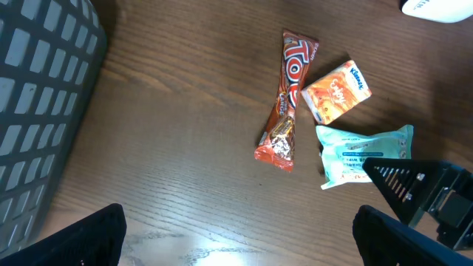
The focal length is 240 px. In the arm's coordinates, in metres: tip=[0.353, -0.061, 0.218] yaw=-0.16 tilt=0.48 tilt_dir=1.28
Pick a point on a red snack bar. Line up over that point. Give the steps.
Red snack bar: at (275, 150)
Where the gripper would land: (225, 161)
Error right in the image: about 0.061 m
Error up in the image: about 0.016 m
Image right, in the arm's axes = (cos(yaw), sin(yaw)) = (cos(-0.16), sin(-0.16)) = (0.987, -0.159)
Image up, in the arm's axes = (-sin(yaw), cos(yaw)) = (0.159, 0.987)
Move = error right * image right + error up * image up = 0.061 * (0.987, -0.159) + 0.016 * (0.159, 0.987) = (0.063, 0.006) m
Target = tip + move = (0.353, -0.061) + (0.063, 0.006) = (0.416, -0.055) m
Distance to move = sqrt(0.063^2 + 0.006^2) = 0.063 m
Already lined up (within 0.02 m)? 0.063 >= 0.02, so no
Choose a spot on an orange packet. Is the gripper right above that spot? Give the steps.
Orange packet: at (332, 95)
Where the gripper would land: (225, 161)
Error right in the image: about 0.131 m
Error up in the image: about 0.085 m
Image right, in the arm's axes = (cos(yaw), sin(yaw)) = (cos(-0.16), sin(-0.16)) = (0.987, -0.159)
Image up, in the arm's axes = (-sin(yaw), cos(yaw)) = (0.159, 0.987)
Move = error right * image right + error up * image up = 0.131 * (0.987, -0.159) + 0.085 * (0.159, 0.987) = (0.143, 0.063) m
Target = tip + move = (0.353, -0.061) + (0.143, 0.063) = (0.496, 0.002) m
Distance to move = sqrt(0.143^2 + 0.063^2) = 0.156 m
Lined up (within 0.02 m)? 0.156 >= 0.02, so no
